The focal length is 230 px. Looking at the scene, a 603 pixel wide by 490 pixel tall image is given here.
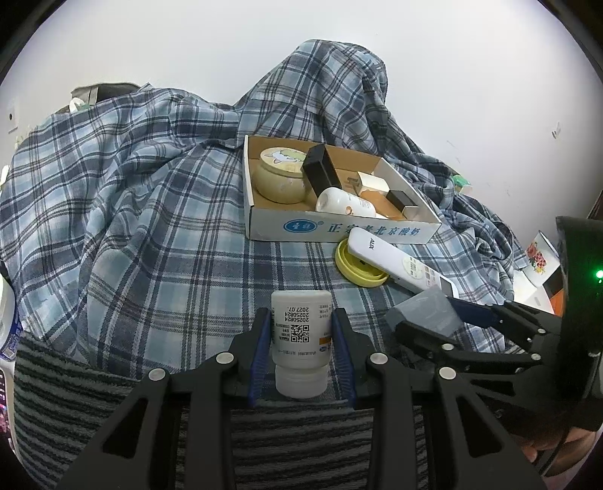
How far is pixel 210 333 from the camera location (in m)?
0.146

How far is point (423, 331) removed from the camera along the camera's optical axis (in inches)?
5.24

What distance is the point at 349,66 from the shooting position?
269mm

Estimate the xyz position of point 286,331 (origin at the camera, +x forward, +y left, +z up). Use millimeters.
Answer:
(106, 7, -37)

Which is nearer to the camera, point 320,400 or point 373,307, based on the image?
point 320,400

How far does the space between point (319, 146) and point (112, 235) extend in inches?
9.72

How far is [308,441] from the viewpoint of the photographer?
83 mm

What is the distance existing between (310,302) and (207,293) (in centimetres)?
9.6

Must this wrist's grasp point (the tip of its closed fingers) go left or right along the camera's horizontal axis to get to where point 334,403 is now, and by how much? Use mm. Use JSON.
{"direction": "right", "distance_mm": 19}

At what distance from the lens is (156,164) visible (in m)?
0.236

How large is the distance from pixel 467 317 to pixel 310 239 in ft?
0.550

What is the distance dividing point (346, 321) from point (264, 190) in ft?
0.642

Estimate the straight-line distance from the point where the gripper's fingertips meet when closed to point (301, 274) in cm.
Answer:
7.4

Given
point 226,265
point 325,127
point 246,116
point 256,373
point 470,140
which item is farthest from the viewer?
point 470,140

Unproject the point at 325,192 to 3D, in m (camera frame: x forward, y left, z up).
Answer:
(0.224, -0.024, 0.061)

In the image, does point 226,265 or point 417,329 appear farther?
point 226,265

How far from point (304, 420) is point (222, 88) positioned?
21.10 inches

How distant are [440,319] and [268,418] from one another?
0.149 m

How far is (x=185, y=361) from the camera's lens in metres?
0.126

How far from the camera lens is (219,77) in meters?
0.352

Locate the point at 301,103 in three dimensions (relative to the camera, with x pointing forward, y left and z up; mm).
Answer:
(302, 0, 232)

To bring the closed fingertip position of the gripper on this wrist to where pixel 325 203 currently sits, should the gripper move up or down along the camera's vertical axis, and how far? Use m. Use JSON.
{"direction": "up", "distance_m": 0.083}

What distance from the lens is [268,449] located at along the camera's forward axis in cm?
7.5

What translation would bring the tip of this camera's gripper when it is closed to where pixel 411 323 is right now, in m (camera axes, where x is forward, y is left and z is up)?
(0.015, -0.078, -0.014)

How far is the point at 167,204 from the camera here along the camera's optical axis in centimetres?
20.6

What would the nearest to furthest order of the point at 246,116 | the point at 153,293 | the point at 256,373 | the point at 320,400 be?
1. the point at 256,373
2. the point at 320,400
3. the point at 153,293
4. the point at 246,116

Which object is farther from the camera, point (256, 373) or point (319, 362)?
point (319, 362)
